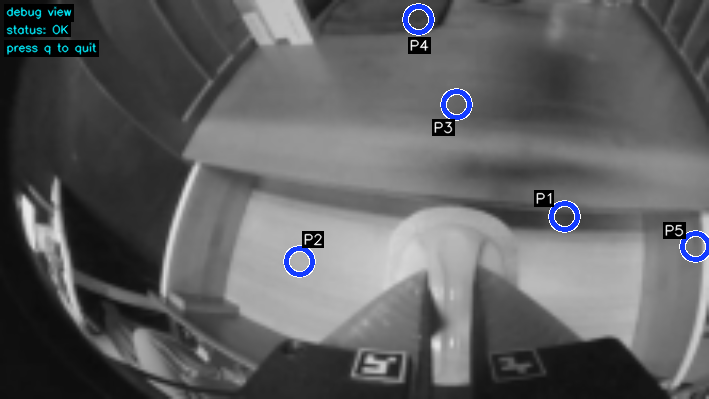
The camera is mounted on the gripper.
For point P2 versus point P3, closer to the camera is point P3.
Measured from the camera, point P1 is 0.25 m away.
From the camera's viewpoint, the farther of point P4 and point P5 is point P4.
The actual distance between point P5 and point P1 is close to 0.15 m.
